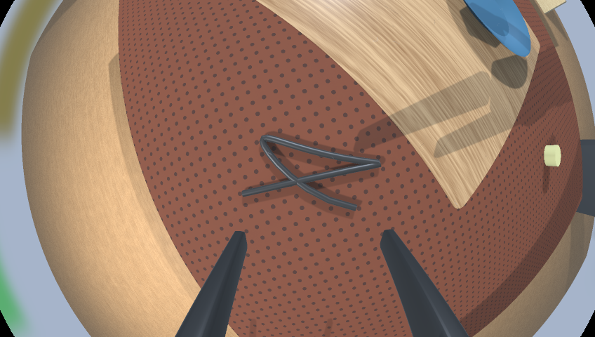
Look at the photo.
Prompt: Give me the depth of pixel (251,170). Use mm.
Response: 159 millimeters

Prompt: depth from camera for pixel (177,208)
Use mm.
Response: 165 millimeters

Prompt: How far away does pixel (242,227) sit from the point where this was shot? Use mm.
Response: 162 millimeters

